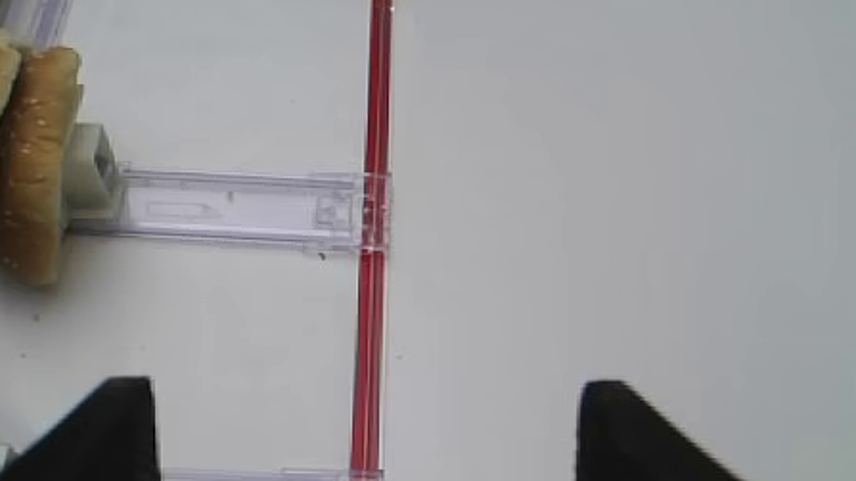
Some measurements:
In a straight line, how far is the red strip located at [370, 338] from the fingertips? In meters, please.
0.254

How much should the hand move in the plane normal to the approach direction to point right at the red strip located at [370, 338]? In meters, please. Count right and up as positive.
[0.002, -0.116]

